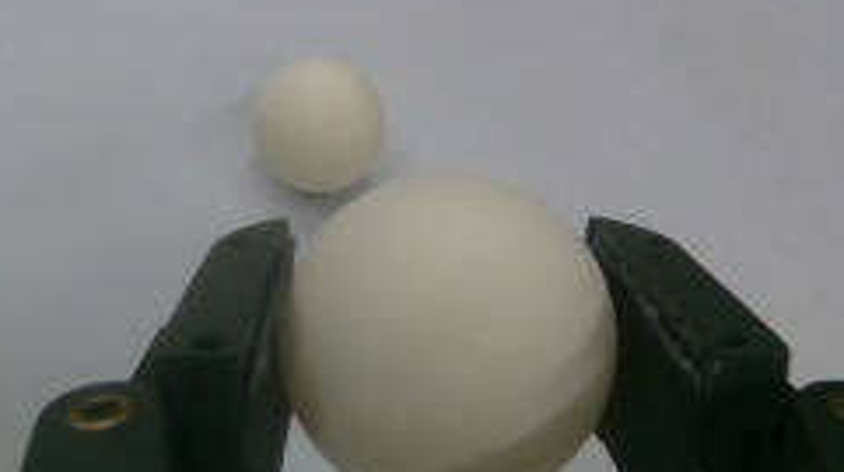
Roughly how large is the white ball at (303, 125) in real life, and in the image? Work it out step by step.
Physical span ~ 3.7 cm
Edge pixels: (253, 125), (383, 125)
Span in the image = 383 - 253 = 130 px
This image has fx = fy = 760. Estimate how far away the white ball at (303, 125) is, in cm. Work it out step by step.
Depth = focal length * physical span / span in the image = 760 * 3.7 / 130 = 21.6 cm
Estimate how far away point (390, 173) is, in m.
0.250
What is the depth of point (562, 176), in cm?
26.2
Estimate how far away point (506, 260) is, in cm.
6.8
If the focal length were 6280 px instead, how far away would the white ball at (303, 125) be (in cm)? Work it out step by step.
Depth = focal length * physical span / span in the image = 6280 * 3.7 / 130 = 178.7 cm
